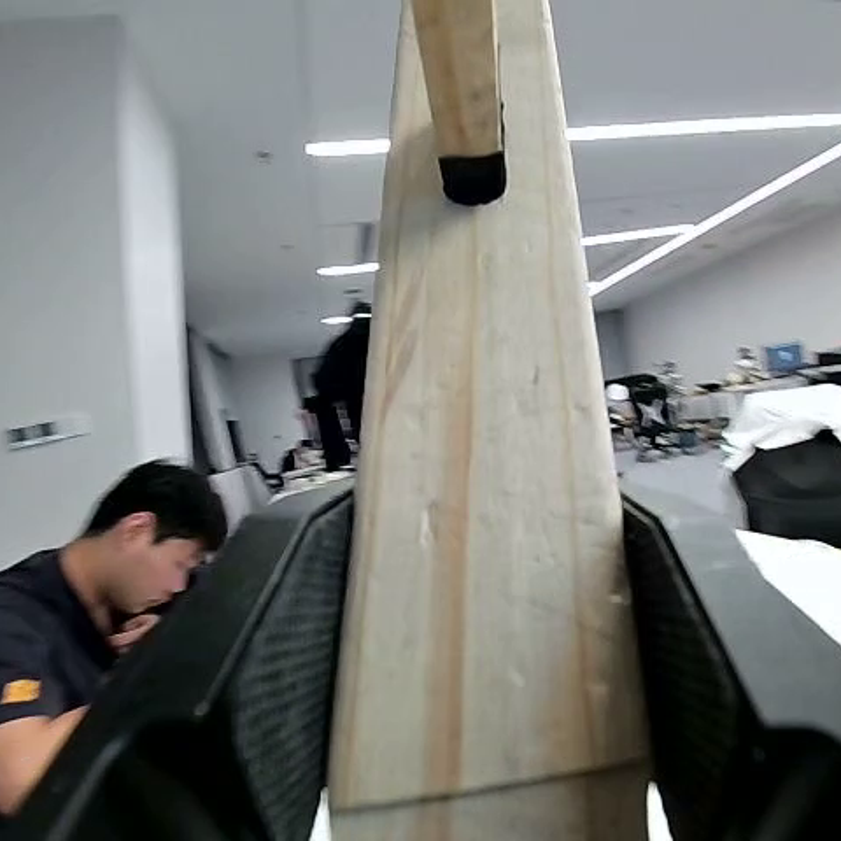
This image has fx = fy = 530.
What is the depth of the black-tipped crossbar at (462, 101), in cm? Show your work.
Physical size: about 1.2 cm
Opposite edges: (430, 104), (500, 98)
Size in the image = sqrt((500 - 430)^2 + (104 - 98)^2) = 70 px
Distance = focal length * physical size / size in the image = 530 * 1.2 / 70 = 9.1 cm
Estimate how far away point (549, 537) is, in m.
0.076
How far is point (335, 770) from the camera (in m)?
0.065
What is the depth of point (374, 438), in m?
0.085
